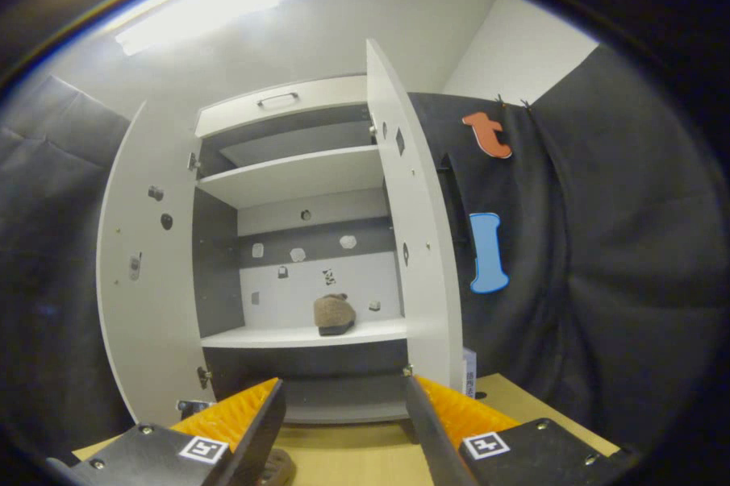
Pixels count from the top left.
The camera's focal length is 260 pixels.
Input: The matching brown slipper — how wide is it in reality? Give it in mm.
Output: From the image, the width of the matching brown slipper is estimated at 91 millimetres.
Input: Camera-to-matching brown slipper range? Give it in mm.
Output: The picture puts the matching brown slipper at a depth of 513 millimetres.
